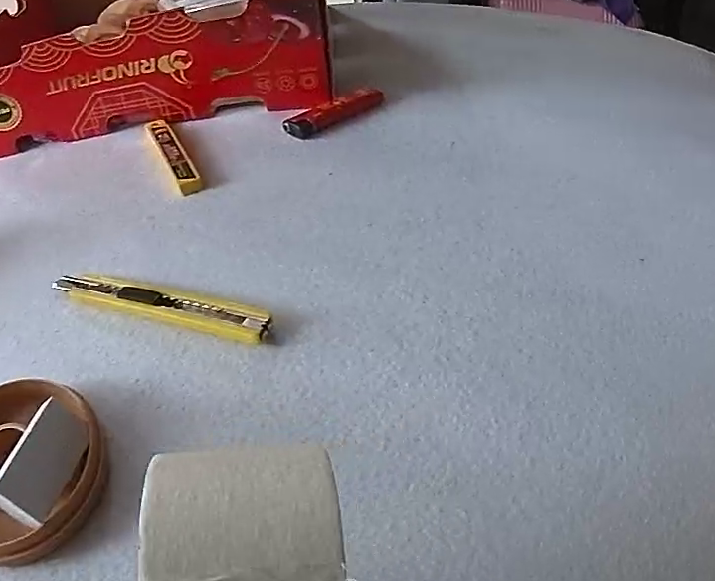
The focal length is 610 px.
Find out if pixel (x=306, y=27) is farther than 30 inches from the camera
No.
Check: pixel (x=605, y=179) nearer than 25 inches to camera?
Yes.
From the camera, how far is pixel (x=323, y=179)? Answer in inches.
Approx. 14.0 inches.
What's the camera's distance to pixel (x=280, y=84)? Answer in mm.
Approx. 407 millimetres.
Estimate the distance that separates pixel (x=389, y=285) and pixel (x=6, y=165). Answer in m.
Approx. 0.318 metres.
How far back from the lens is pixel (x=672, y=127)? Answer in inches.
Approx. 16.4 inches.
